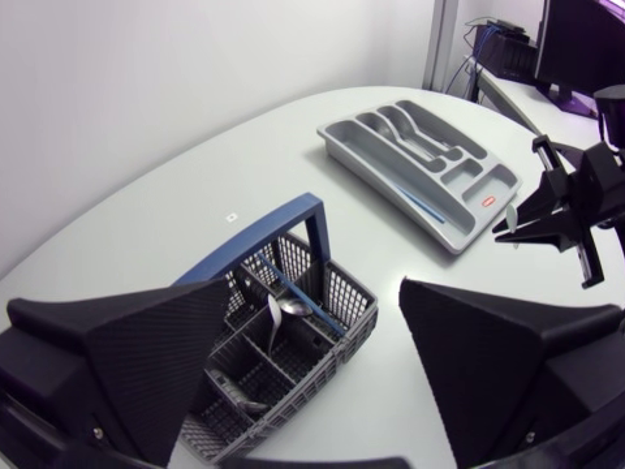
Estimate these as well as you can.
**Looking at this photo, would you say the spot at (354,270) is nearer to the camera than the spot at (280,13)? Answer yes or no.**
Yes.

**How far does the spot at (194,369) lie from the point of view of this shot?**
8.6 centimetres.

**I'd like the distance from the camera to the spot at (360,302).**
29.1 centimetres.

**Is the spot at (371,257) less than 110 centimetres from the camera? Answer yes or no.**
Yes.

**Range to the spot at (155,37)?**
42.7 centimetres.

